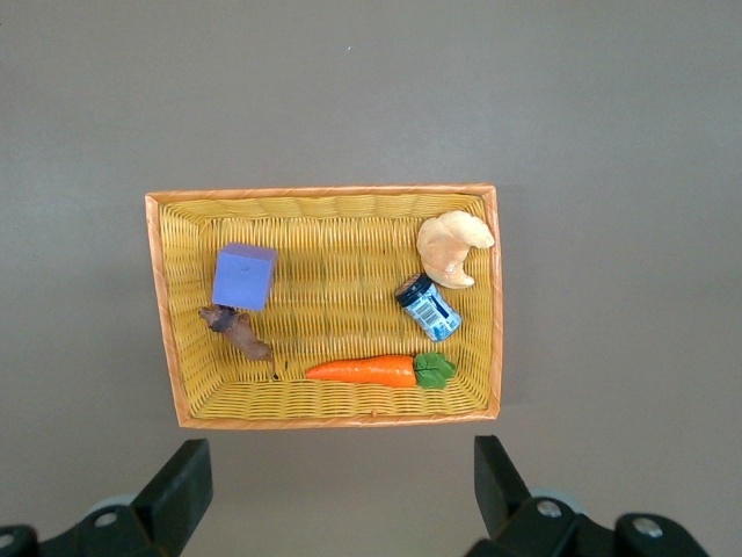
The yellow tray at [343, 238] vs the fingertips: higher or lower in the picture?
higher
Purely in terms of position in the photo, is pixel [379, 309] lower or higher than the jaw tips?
higher
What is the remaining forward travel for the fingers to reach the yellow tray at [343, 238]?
41.2 centimetres
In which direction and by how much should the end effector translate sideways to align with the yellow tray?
left by 2.3 centimetres
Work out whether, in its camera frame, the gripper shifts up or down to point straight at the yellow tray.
up
